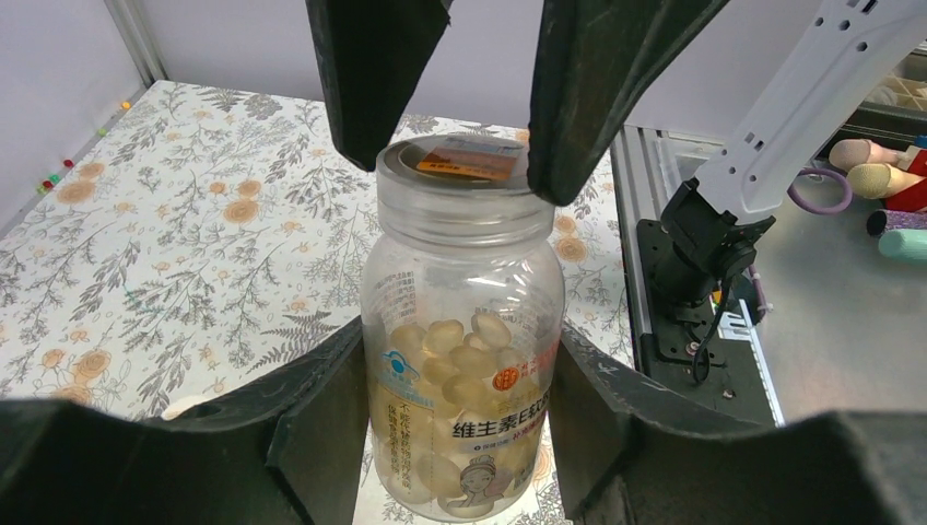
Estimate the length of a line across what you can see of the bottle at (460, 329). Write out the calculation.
True size: about 4.6 cm
Edges: (363, 329), (560, 329)
Apparent size = 560 - 363 = 197 px
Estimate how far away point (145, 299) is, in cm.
48.5
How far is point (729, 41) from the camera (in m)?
0.634
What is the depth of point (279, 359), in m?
0.458
